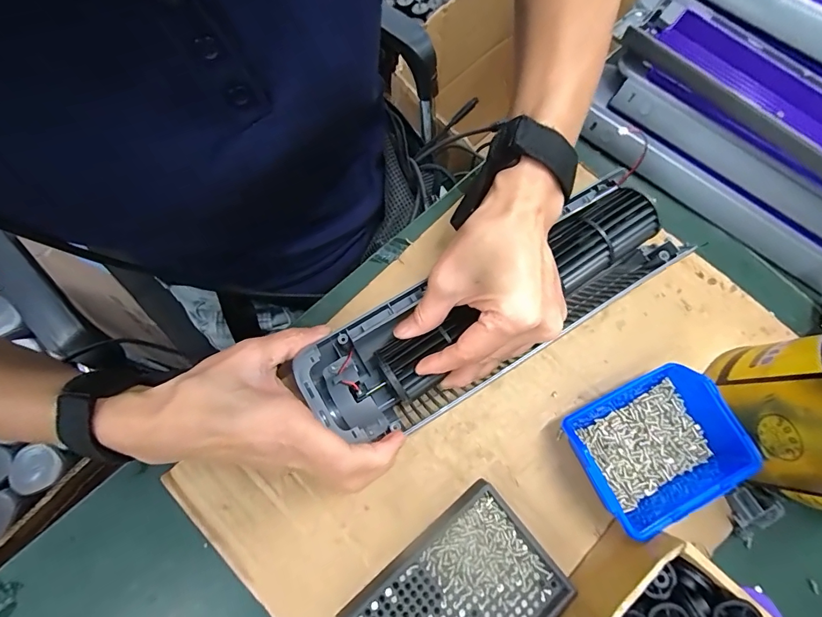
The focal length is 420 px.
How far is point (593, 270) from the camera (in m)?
0.27
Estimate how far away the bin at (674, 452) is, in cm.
29.9
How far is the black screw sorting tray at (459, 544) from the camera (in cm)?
27.9
